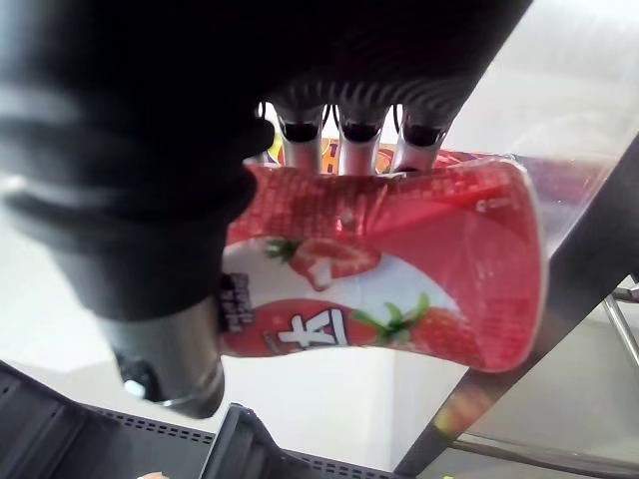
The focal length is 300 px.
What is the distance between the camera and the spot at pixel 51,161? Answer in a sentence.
Relative to the camera, the spot at pixel 51,161 sits at a depth of 43 mm.
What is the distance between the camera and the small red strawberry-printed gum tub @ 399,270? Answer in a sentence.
Relative to the camera, the small red strawberry-printed gum tub @ 399,270 sits at a depth of 80 mm.
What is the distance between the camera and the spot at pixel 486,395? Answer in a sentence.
Relative to the camera, the spot at pixel 486,395 sits at a depth of 204 mm.
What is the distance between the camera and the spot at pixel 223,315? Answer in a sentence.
Relative to the camera, the spot at pixel 223,315 sits at a depth of 85 mm.
